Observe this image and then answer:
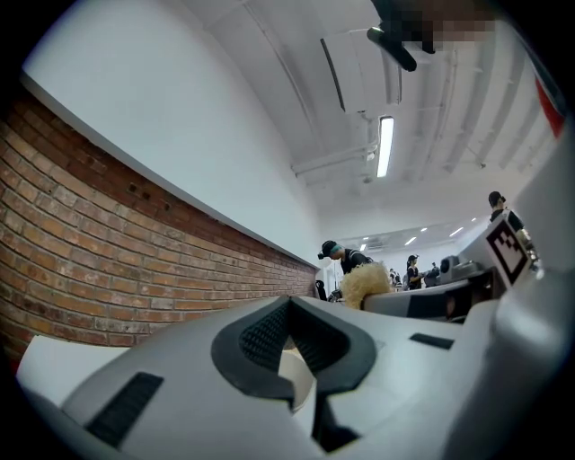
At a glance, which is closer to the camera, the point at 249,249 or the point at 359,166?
the point at 249,249

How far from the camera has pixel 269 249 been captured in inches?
55.86

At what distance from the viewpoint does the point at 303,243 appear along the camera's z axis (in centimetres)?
206.6

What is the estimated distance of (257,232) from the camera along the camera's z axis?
1.050m

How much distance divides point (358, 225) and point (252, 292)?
2.963m

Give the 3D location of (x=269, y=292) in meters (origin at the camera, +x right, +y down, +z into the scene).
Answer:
(-0.172, 0.644, 1.309)

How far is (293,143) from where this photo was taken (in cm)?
207.0

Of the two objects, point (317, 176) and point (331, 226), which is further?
point (331, 226)

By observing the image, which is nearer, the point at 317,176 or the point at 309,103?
the point at 309,103

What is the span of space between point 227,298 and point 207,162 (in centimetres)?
88.0

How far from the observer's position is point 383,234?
2.864m

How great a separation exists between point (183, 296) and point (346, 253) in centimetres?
149.7

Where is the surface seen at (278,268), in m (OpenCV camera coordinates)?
(-0.101, 0.449, 1.539)

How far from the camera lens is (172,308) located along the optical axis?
0.496m

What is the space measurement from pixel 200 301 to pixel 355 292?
84.3 centimetres

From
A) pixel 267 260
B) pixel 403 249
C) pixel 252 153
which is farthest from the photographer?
pixel 403 249

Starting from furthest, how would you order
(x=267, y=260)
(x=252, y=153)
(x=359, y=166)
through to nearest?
1. (x=359, y=166)
2. (x=267, y=260)
3. (x=252, y=153)

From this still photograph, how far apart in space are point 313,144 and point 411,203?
2908mm

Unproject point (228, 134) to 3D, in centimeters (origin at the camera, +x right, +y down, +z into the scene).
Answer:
(-43.3, -71.3, 84.7)

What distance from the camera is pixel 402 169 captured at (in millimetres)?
2569

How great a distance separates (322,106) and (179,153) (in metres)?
2.095

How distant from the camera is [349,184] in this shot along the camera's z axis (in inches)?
116.41

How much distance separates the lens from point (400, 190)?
2.905 m
